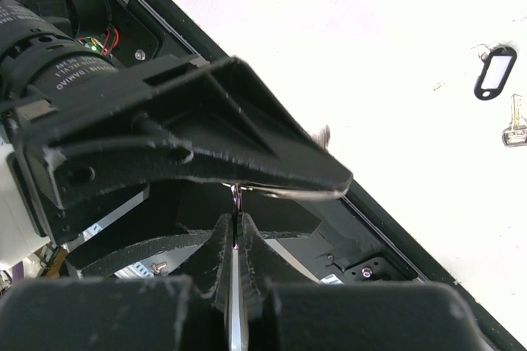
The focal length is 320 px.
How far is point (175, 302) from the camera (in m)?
0.032
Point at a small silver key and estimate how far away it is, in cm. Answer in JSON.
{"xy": [520, 133], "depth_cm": 30.5}
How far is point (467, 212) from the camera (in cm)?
36.5
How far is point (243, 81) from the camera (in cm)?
15.2
